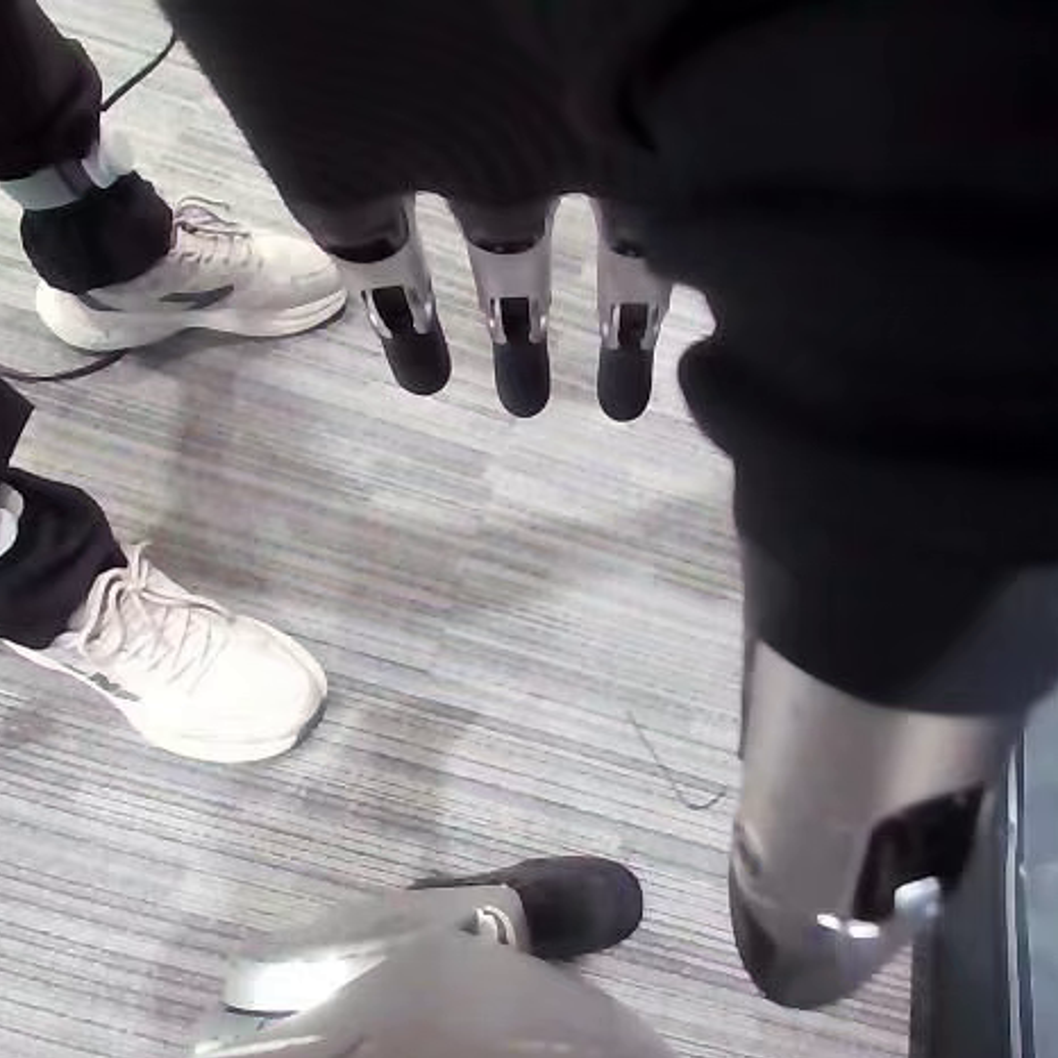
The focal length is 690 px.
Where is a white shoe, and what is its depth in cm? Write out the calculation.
Location: (210, 682)
Edges: (136, 725), (213, 601)
Span in the image = √((213 - 136)² + (725 - 601)²) = 146 px
True span ≈ 10.0 cm
Distance = focal length · true span / span in the image = 690 · 10.0 / 146 = 47.3 cm
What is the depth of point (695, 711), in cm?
60.7
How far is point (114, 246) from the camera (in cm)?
57.9
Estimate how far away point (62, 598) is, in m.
0.448
